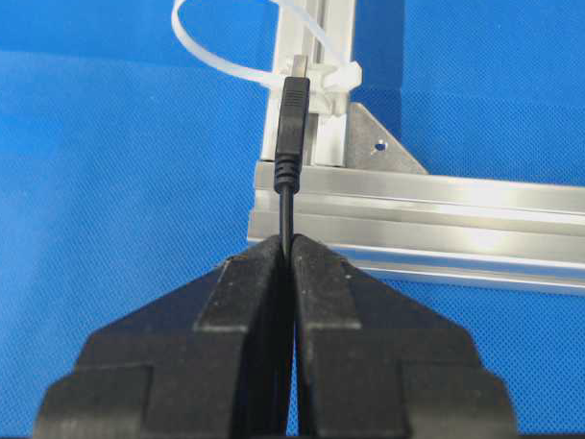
Prompt: Pixel 308,250 and pixel 493,426: which one is nearer to the camera?
A: pixel 308,250
B: pixel 493,426
Response: B

Prompt: farther from camera: pixel 1,393 or pixel 112,150?
A: pixel 1,393
B: pixel 112,150
Response: B

Prompt: I need to know: is pixel 281,161 over 30 centimetres from the camera?
A: No
B: Yes
Response: A

Prompt: Looking at this photo, what's the depth of pixel 423,198?
A: 21.2 centimetres
B: 12.9 centimetres
Response: A

Prompt: Distance between pixel 423,198 and pixel 493,426 please
A: 7.8 centimetres
B: 15.2 centimetres
Response: B

Prompt: In the actual world, pixel 1,393 is how far from pixel 281,161?
A: 25.4 centimetres
B: 13.1 centimetres
C: 49.1 centimetres
D: 95.0 centimetres
Response: B

